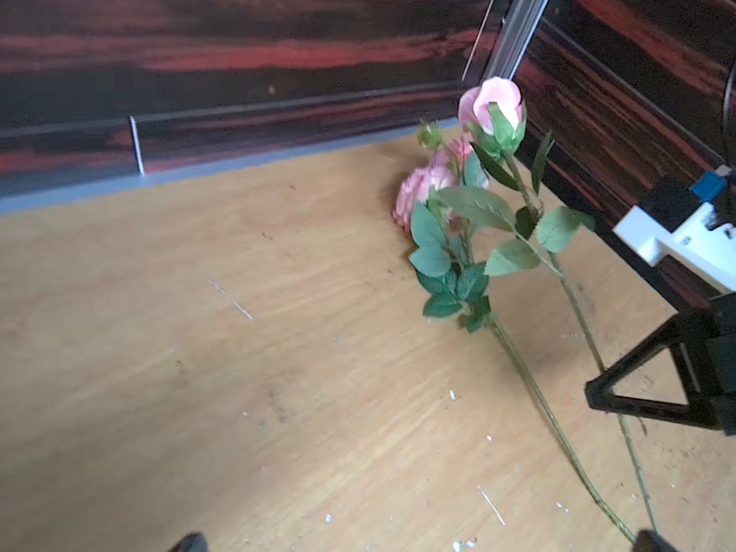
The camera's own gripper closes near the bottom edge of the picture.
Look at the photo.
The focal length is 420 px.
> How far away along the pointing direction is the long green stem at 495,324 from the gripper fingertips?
30.9 cm
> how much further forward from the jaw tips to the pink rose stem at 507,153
34.4 cm
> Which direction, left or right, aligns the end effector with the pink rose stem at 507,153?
Right
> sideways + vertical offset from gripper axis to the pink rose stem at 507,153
8.8 cm right, then 3.4 cm up
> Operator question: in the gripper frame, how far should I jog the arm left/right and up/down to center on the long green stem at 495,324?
8.4 cm right, then 11.3 cm down
